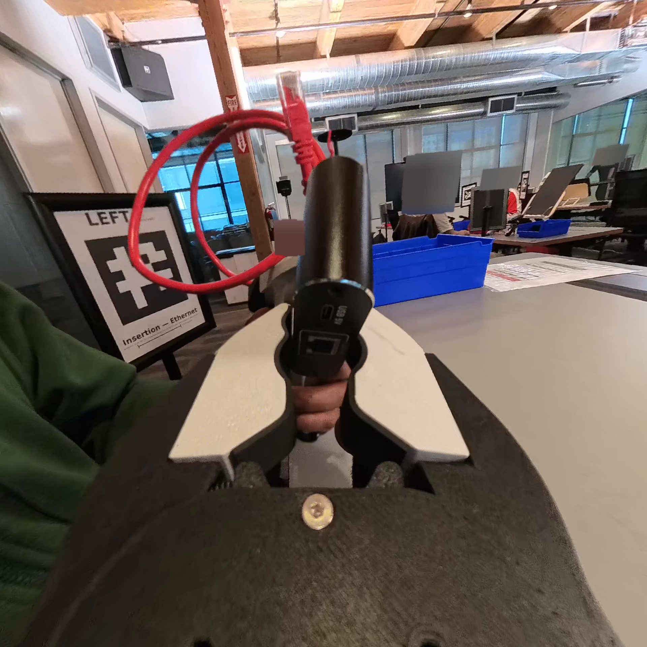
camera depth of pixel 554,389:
274 millimeters.
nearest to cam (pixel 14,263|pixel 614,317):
Pixel 614,317.
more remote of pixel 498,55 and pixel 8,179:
Pixel 498,55.
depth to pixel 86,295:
438 millimeters.
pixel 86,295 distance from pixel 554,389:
647 millimeters.
